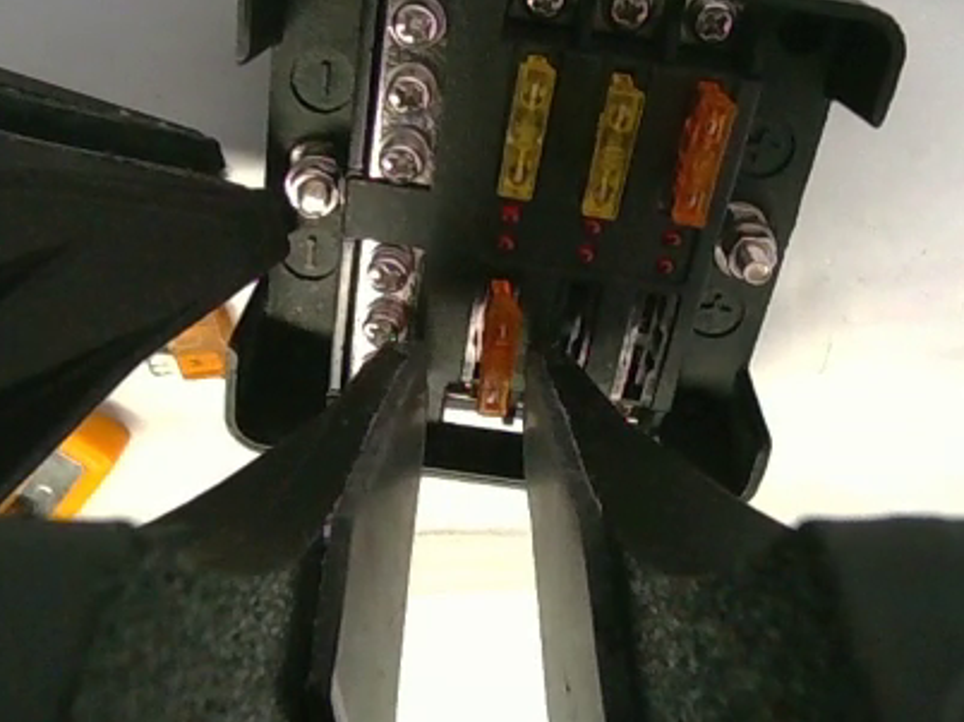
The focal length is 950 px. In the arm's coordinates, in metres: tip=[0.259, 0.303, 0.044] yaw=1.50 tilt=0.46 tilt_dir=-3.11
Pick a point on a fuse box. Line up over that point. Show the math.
Fuse box: pixel (540, 137)
Where the gripper would land: (457, 351)
Gap right in the image: about 0.013 m
Gap up in the image: about 0.038 m
Image right, in the arm's axes = (cos(yaw), sin(yaw)) = (cos(1.50), sin(1.50)) = (0.071, 0.997)
Image up, in the arm's axes = (-sin(yaw), cos(yaw)) = (-0.997, 0.071)
Move = gap right * image right + gap up * image up = 0.013 * (0.071, 0.997) + 0.038 * (-0.997, 0.071) = (-0.037, 0.016) m
Target = tip + move = (0.259, 0.303) + (-0.037, 0.016) = (0.222, 0.319) m
Distance to move = sqrt((-0.037)^2 + 0.016^2) = 0.040 m
Lined up to begin with (within 0.02 m)? 0.040 >= 0.02, so no
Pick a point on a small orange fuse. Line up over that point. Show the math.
Small orange fuse: pixel (502, 315)
Where the gripper would land: (457, 351)
Gap right in the image: about 0.007 m
Gap up in the image: about 0.008 m
Image right, in the arm's axes = (cos(yaw), sin(yaw)) = (cos(1.50), sin(1.50)) = (0.071, 0.997)
Image up, in the arm's axes = (-sin(yaw), cos(yaw)) = (-0.997, 0.071)
Move = gap right * image right + gap up * image up = 0.007 * (0.071, 0.997) + 0.008 * (-0.997, 0.071) = (-0.007, 0.008) m
Target = tip + move = (0.259, 0.303) + (-0.007, 0.008) = (0.252, 0.311) m
Distance to move = sqrt((-0.007)^2 + 0.008^2) = 0.011 m
Lined up to begin with (within 0.02 m)? 0.011 < 0.02, so yes
